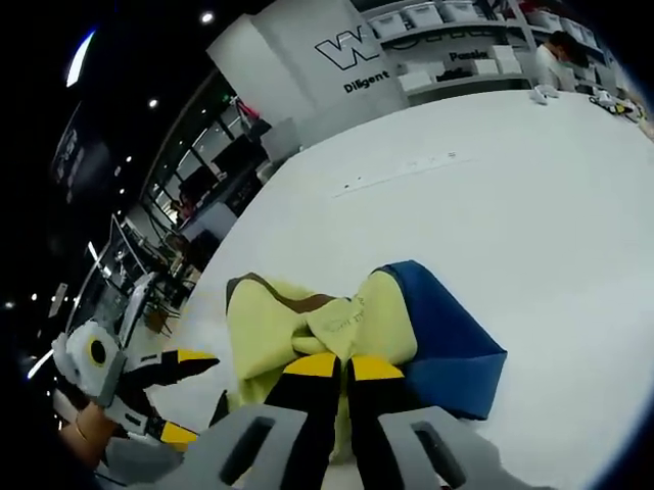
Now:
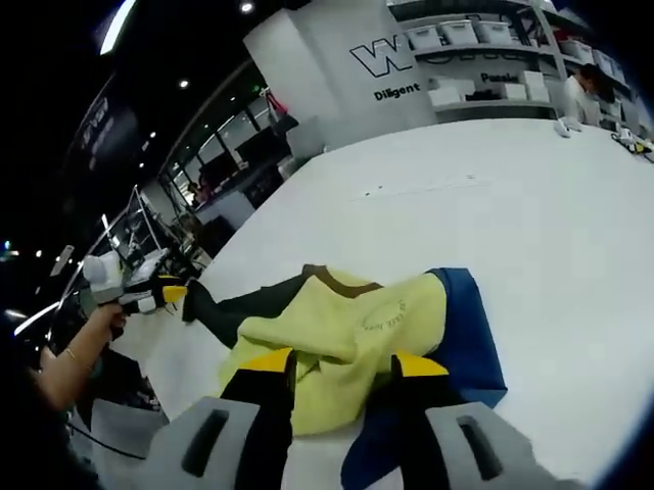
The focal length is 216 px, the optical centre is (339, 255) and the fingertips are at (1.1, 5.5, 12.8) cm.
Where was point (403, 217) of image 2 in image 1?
[385, 207]
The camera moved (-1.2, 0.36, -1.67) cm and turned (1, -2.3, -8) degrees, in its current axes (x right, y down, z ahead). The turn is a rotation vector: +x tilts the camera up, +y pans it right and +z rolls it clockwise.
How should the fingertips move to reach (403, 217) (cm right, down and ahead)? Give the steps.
Match in image 1: (385, 207)
Lens distortion: small
With the camera's turn undone = (385, 207) rotated by (-1, 2.3, 8) degrees = (400, 218)
Parallax in x = 400 - 403 = -3 px, too small to triangulate
Estimated depth: about 34.8 cm
Right of the camera: about 10.7 cm
Down from the camera: about -6.4 cm
From the fingertips = (right, down, depth) - fingertips = (10.7, -6.4, 34.8) - (1.1, 5.5, 12.8) = (9.6, -11.9, 22.0) cm
Would closing now pinch that exact spot? no
